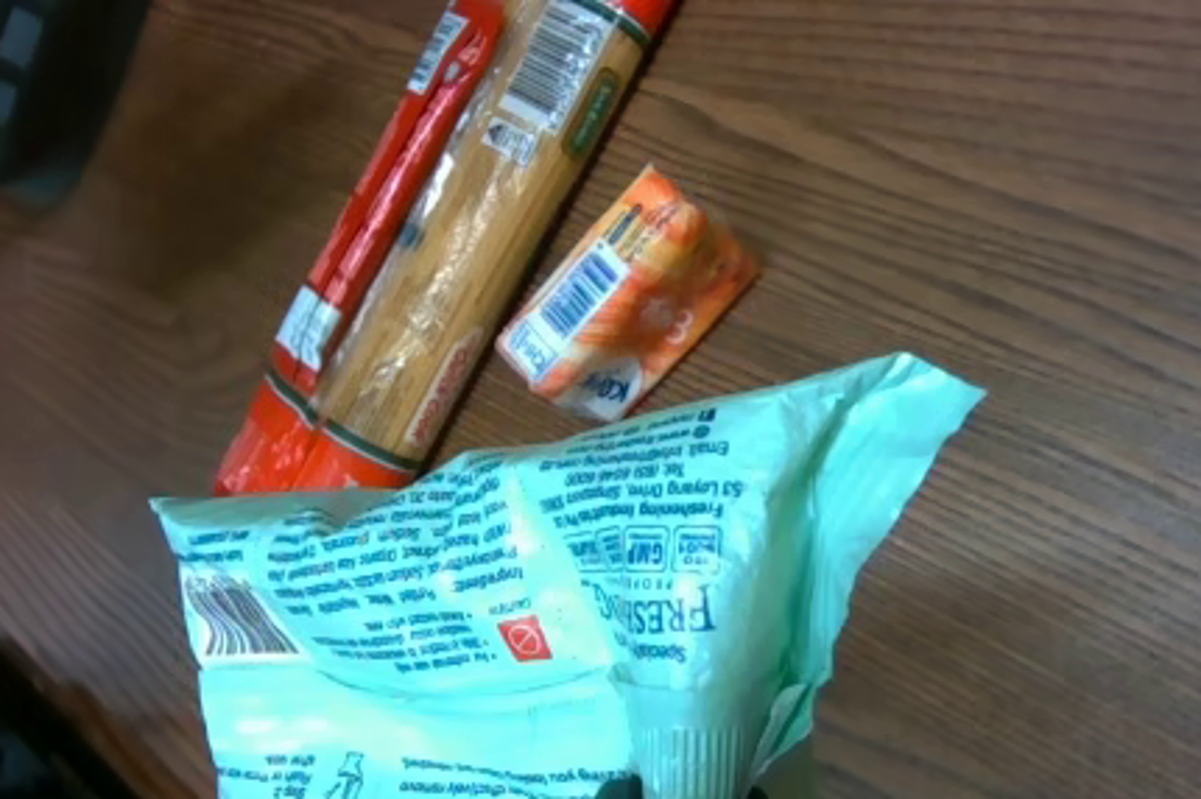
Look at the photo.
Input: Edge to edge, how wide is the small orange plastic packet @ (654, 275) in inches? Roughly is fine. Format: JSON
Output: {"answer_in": 3}
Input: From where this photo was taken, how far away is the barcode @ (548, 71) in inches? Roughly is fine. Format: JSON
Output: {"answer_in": 13}
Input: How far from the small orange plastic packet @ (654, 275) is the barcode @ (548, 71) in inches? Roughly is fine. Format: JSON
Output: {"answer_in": 4}
